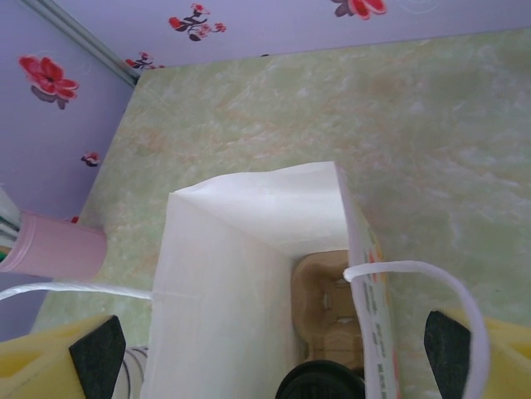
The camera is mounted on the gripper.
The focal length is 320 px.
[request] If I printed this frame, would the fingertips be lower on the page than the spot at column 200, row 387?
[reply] no
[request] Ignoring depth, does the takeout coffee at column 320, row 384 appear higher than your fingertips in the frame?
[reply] no
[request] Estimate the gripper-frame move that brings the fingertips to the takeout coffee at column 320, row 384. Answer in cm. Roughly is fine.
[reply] 4 to the right, then 17 down, then 10 forward
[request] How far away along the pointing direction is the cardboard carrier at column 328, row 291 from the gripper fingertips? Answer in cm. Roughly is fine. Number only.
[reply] 25
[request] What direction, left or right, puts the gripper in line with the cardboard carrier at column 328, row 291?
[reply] right
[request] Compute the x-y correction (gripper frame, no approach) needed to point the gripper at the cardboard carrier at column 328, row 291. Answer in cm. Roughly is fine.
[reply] 7 to the right, then 20 down
